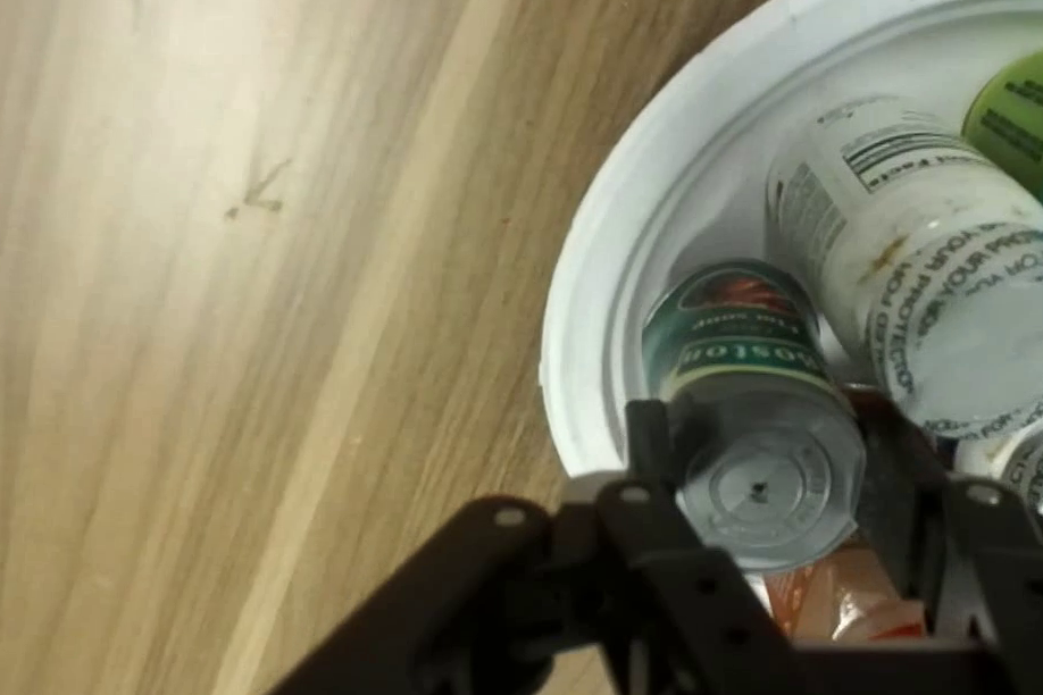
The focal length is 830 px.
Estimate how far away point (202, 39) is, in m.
0.192
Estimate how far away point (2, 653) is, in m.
0.294
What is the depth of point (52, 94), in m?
0.196
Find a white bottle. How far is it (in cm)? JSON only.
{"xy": [946, 269], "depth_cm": 14.8}
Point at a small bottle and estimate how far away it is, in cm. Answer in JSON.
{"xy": [770, 484], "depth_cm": 15.9}
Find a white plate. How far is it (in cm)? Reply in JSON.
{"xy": [589, 326], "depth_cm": 21.7}
